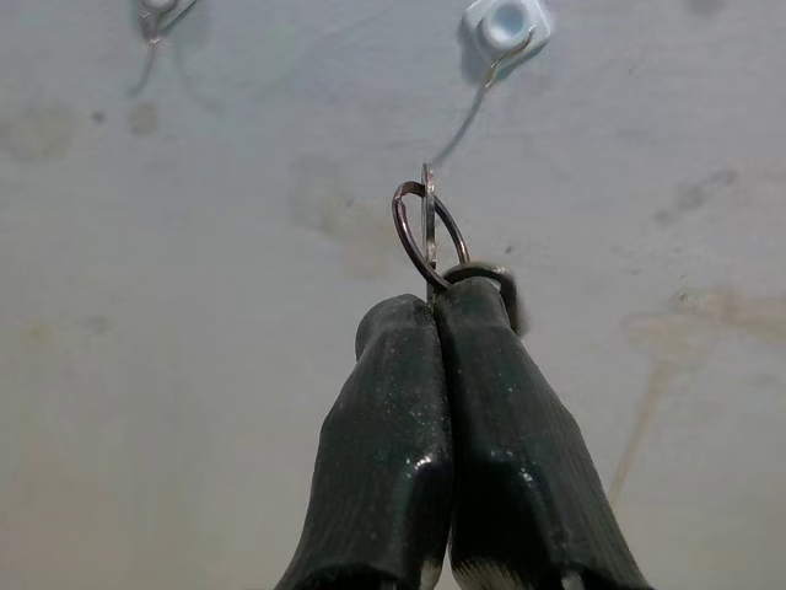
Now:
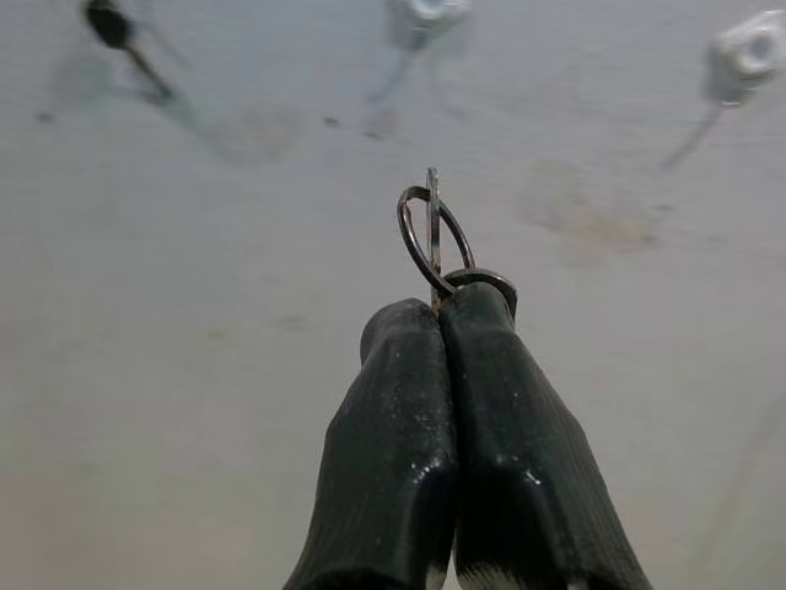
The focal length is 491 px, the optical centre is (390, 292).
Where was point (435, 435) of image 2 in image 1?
on the gripper
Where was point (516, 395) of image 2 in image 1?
on the gripper
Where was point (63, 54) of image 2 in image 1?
out of view
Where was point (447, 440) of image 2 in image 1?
on the gripper
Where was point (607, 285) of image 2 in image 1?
hidden
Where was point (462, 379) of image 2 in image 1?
on the gripper
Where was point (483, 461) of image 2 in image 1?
on the gripper
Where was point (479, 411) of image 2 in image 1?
on the gripper
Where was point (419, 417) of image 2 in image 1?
on the gripper
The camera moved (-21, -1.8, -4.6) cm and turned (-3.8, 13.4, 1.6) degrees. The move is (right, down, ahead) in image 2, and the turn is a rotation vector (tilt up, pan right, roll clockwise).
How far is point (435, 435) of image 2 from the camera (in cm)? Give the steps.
Match in image 1: it moves with the camera, so can't triangulate
Depth ≈ 6.0 cm
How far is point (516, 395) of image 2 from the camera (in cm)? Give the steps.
Match in image 1: it moves with the camera, so can't triangulate
Depth ≈ 6.4 cm
